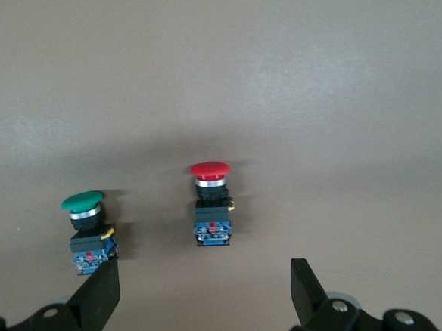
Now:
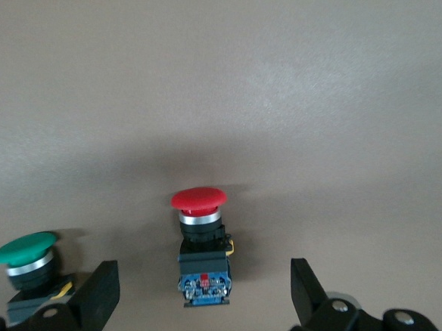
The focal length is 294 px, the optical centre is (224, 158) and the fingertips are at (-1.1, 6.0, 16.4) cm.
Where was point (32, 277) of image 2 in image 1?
[87, 221]
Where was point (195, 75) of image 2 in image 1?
[210, 78]
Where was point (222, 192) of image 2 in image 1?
[227, 165]
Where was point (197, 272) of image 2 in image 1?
[207, 221]
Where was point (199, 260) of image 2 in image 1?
[208, 212]
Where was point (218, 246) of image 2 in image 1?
[222, 204]
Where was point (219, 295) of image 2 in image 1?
[222, 239]
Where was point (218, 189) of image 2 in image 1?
[224, 163]
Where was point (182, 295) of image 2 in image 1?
[195, 237]
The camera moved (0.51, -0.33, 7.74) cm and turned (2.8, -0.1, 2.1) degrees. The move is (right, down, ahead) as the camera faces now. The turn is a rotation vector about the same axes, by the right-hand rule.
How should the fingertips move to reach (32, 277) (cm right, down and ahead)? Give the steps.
In image 1: (87, 221)
Lens distortion: small
Without the rotation = (87, 221) rotated by (-2.8, 0.1, -2.1) degrees = (89, 241)
Parallax in x = 89 - 32 = 57 px
Pixels from centre = 89 - 224 = -135 px
Depth = (focal length * move right - pixels from centre * move ahead) / parallax = (294 * 0.51 - (-135) * 7.74) / 57 = (149.94 - (-1044.9)) / 57 = 1194.84 / 57 = 21.0 cm
Right of the camera: about -13.9 cm
Down from the camera: about 8.6 cm
From the fingertips = (right, down, depth) - fingertips = (-13.9, 8.6, 21.0) - (-1.1, 6.0, 16.4) = (-12.8, 2.6, 4.6) cm
Between the fingers? no
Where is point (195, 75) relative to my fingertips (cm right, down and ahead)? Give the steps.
In image 1: (210, 78)
Lens distortion: small
Without the rotation = (210, 78) rotated by (-2.8, 0.1, -2.1) degrees = (208, 94)
Parallax in y = 94 - 75 = 19 px
Pixels from centre = 94 - 158 = -64 px
Depth = (focal length * move down - pixels from centre * move ahead) / parallax = (294 * (-0.33) - (-64) * 7.74) / 19 = (-97.02 - (-495.36)) / 19 = 398.34 / 19 = 21.0 cm
Right of the camera = (x - centre x) * depth / focal length = (195 - 224) * 21.0 / 294 = -2.1 cm
Down from the camera = (y - centre y) * depth / focal length = (75 - 158) * 21.0 / 294 = -5.9 cm
From the fingertips = (right, down, depth) - fingertips = (-2.1, -5.9, 21.0) - (-1.1, 6.0, 16.4) = (-1.0, -11.9, 4.6) cm
Between the fingers? no
